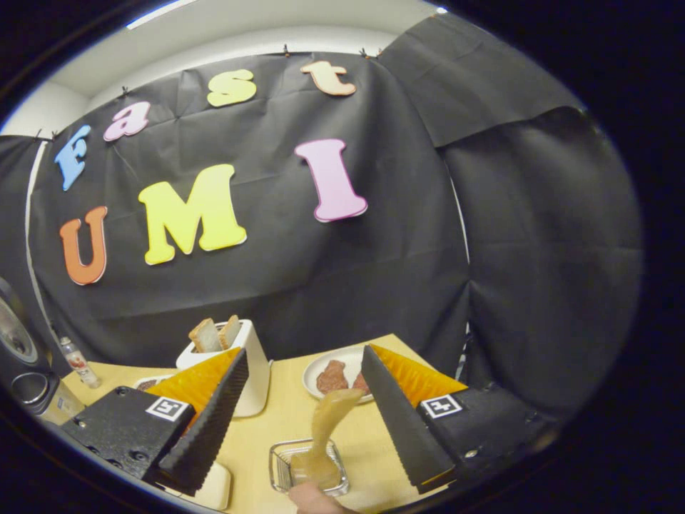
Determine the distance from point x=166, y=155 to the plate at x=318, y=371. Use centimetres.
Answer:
Straight line: 90 centimetres.
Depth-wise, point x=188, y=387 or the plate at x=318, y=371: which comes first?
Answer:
Point x=188, y=387 is the nearer one.
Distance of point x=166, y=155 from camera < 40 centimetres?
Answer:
No
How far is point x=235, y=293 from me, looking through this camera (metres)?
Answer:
0.61 metres or so.
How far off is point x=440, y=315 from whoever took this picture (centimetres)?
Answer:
It's roughly 77 centimetres from the lens.
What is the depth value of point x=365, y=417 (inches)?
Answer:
Roughly 12 inches.
